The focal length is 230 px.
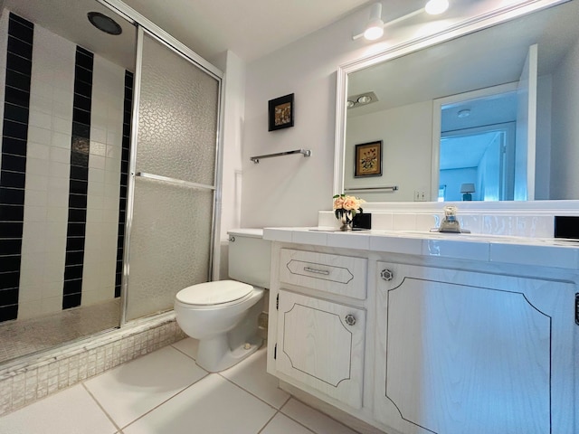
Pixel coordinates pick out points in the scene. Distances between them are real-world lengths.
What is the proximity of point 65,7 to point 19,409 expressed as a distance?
84.3 inches

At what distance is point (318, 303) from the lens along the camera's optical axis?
909 mm

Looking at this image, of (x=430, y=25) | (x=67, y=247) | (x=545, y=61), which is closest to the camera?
(x=545, y=61)

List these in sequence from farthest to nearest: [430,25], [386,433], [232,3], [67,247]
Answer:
[67,247]
[232,3]
[430,25]
[386,433]

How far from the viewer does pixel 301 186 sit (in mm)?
1641

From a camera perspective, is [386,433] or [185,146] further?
[185,146]

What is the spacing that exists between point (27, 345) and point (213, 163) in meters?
1.49

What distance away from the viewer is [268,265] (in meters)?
1.42

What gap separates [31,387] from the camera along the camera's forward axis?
0.99 m

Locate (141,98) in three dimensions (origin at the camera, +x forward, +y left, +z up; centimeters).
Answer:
(141, 90, 72)

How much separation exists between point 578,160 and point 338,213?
38.5 inches

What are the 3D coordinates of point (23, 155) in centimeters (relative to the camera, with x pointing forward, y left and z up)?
(156, 179, 41)

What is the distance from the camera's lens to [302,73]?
166cm

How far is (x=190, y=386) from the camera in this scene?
3.71 ft

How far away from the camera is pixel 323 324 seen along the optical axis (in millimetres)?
892

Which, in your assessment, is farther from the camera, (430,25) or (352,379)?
(430,25)

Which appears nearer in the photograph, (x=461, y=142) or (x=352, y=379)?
(x=352, y=379)

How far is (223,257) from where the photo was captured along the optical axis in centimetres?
185

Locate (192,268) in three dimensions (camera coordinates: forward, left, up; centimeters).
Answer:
(172, 72, -38)

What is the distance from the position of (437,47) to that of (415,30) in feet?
0.51

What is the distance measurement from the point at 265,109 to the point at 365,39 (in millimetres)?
821

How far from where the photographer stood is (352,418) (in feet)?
3.07

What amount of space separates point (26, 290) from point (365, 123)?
8.26 ft
